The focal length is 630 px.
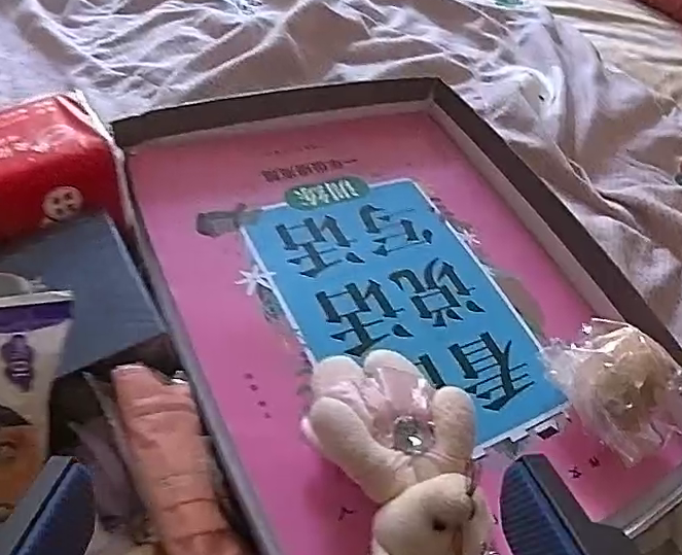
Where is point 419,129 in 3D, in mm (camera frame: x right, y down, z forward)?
(53, -100, 417)

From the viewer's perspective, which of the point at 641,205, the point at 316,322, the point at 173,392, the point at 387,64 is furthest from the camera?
the point at 387,64

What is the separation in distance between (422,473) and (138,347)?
11.4 cm

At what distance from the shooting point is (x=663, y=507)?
0.238 metres

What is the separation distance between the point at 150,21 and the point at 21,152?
0.289 m

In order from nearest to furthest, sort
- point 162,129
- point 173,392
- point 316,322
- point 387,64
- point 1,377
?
point 1,377 < point 173,392 < point 316,322 < point 162,129 < point 387,64

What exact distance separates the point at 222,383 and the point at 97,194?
0.325 feet

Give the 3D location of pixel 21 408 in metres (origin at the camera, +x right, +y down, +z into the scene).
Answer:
(-0.098, 0.040, 0.173)

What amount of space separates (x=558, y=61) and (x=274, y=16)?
24.5 cm

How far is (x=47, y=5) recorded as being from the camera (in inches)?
19.34

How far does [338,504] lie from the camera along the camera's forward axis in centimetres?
24.2

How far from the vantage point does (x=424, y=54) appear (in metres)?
0.511

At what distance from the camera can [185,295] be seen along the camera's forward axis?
0.298 metres

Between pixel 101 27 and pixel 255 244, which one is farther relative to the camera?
pixel 101 27

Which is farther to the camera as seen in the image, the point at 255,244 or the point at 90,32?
the point at 90,32

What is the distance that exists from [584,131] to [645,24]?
37.8 cm

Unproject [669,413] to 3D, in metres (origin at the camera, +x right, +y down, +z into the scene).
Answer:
(0.174, 0.070, 0.296)

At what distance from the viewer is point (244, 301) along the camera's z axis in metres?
0.302

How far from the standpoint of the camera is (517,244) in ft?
1.192

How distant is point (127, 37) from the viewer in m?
0.468

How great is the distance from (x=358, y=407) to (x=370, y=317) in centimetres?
7.3

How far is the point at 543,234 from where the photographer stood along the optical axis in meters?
0.365

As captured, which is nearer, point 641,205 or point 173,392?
point 173,392
